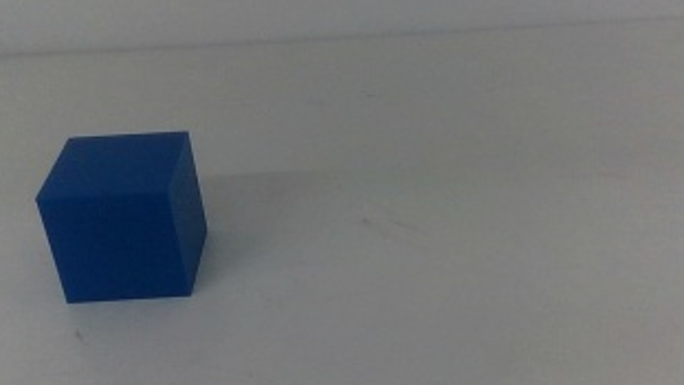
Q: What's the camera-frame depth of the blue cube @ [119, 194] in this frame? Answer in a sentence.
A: The distance from the camera to the blue cube @ [119, 194] is 0.382 meters.
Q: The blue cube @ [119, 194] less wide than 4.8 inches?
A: Yes.
